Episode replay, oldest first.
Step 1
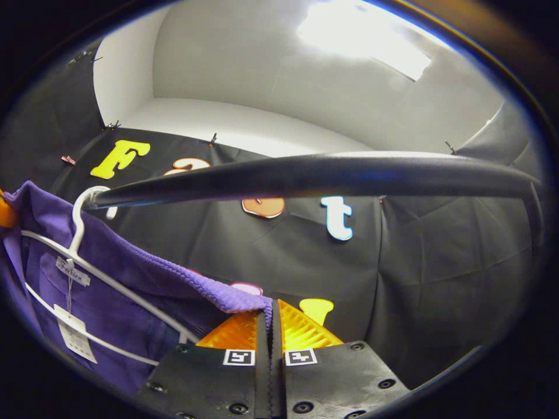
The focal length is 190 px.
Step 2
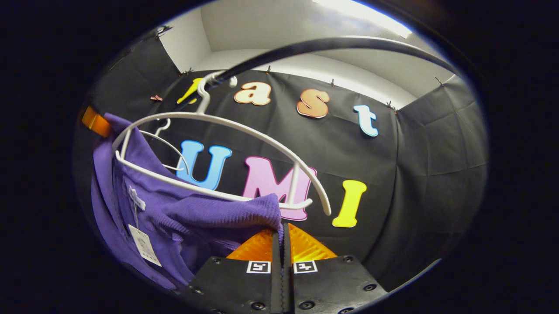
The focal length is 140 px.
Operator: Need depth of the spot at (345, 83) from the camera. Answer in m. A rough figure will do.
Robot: I'd estimate 0.9 m.
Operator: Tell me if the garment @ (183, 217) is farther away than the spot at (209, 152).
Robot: nope
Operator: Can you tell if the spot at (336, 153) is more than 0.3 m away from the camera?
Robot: yep
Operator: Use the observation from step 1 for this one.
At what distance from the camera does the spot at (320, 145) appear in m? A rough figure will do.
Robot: The camera is 1.5 m from the spot at (320, 145).
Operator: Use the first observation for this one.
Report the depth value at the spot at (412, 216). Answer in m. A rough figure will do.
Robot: That's 0.8 m.
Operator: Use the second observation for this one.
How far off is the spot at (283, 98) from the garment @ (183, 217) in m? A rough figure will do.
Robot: 0.8 m or so.
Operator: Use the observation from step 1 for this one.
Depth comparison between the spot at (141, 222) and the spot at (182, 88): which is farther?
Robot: The spot at (182, 88), I'd say.
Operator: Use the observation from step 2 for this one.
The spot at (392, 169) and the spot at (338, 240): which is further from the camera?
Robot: That's the spot at (392, 169).
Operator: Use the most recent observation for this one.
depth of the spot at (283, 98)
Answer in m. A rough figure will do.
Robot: The spot at (283, 98) sits about 0.8 m away.
